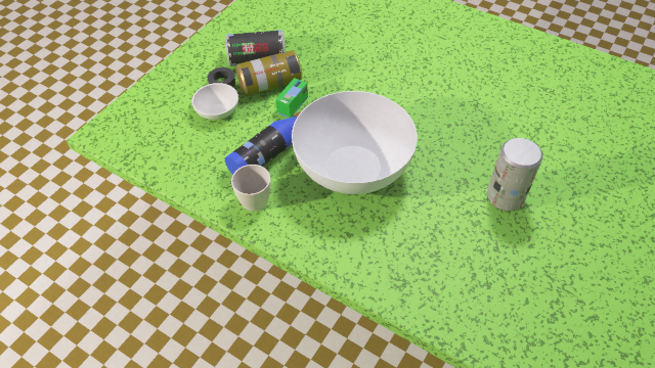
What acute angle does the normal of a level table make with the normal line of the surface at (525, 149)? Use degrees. 0
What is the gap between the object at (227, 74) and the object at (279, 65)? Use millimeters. 8
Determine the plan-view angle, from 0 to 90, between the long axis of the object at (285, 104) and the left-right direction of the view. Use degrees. 61
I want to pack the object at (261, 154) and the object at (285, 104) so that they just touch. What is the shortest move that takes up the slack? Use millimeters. 21
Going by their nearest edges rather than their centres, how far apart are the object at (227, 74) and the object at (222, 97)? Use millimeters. 12
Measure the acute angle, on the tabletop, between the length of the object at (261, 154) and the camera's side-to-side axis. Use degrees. 47
